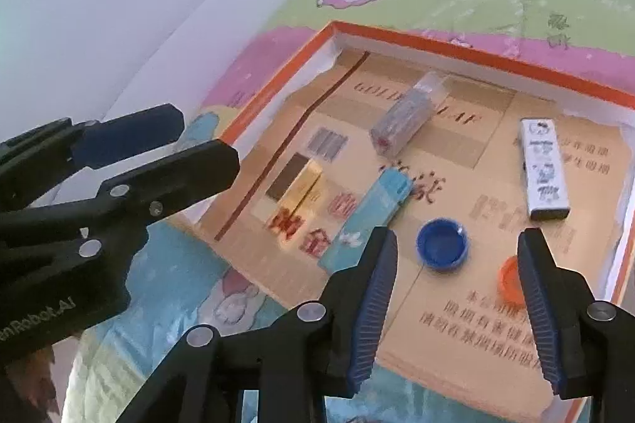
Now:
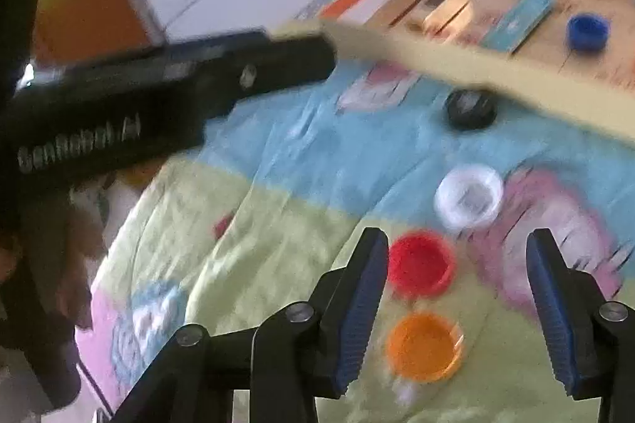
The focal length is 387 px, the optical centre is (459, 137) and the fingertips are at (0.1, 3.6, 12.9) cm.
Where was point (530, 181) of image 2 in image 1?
out of view
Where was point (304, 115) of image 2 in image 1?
[175, 324]
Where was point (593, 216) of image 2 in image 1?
out of view
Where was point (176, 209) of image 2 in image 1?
[102, 390]
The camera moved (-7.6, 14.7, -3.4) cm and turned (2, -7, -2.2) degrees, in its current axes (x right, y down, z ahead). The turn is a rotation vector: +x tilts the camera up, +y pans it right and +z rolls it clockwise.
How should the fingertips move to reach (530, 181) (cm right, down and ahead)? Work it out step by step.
In image 1: out of view, so can't triangulate
Depth: about 19.4 cm
Right of the camera = (x - centre x) * depth / focal length = (530 - 459) * 19.4 / 387 = 3.6 cm
Down from the camera = (y - centre y) * depth / focal length = (181 - 137) * 19.4 / 387 = 2.2 cm
Offset = (right, down, depth) - fingertips = (3.6, 2.2, 19.4) - (0.1, 3.6, 12.9) = (3.5, -1.4, 6.5) cm
Between the fingers? no
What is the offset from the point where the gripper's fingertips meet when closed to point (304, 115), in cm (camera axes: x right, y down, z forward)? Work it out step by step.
In image 1: (175, 324)
Lens distortion: too large to triangulate
Depth: about 25.1 cm
Right of the camera: about -10.6 cm
Down from the camera: about -1.5 cm
Offset = (right, down, depth) - fingertips = (-10.6, -1.5, 25.1) - (0.1, 3.6, 12.9) = (-10.7, -5.1, 12.2) cm
Between the fingers? no
